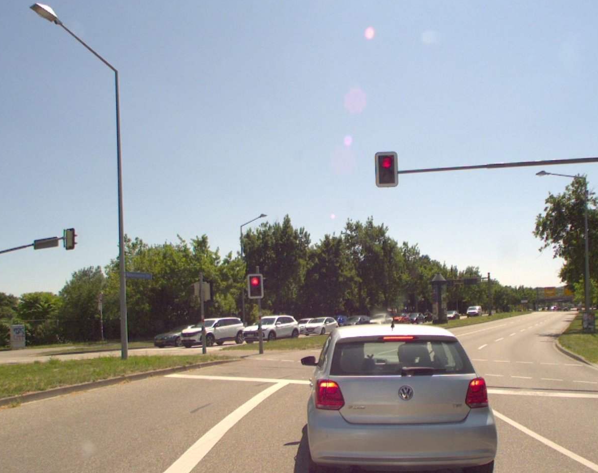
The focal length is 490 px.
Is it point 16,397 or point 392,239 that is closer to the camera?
point 16,397

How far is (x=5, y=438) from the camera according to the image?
626 centimetres

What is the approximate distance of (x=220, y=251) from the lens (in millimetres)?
37941

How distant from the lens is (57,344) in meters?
32.5

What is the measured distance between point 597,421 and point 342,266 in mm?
48384

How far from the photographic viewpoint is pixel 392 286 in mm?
69904

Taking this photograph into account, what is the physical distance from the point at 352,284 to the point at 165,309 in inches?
1267

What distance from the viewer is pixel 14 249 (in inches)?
982

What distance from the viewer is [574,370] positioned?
12820 millimetres

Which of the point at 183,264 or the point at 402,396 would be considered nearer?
the point at 402,396

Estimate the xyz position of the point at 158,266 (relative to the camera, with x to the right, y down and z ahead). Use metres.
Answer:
(-10.54, 2.35, 37.36)

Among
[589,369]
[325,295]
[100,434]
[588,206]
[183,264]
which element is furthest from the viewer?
[325,295]

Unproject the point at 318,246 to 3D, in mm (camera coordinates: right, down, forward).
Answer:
(2189, 1198, 55994)

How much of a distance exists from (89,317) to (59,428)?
107 ft

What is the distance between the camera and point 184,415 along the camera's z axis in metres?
7.53

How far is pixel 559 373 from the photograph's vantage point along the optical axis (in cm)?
1221

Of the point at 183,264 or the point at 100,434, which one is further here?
the point at 183,264

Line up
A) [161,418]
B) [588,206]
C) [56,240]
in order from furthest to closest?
[588,206] > [56,240] > [161,418]

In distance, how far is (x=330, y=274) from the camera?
5510 centimetres

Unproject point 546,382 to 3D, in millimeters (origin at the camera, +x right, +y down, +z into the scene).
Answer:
(5538, 3205, 10462)

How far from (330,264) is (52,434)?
49.7 meters

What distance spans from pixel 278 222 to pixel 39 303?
20.4m

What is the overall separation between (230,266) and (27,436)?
3357 cm
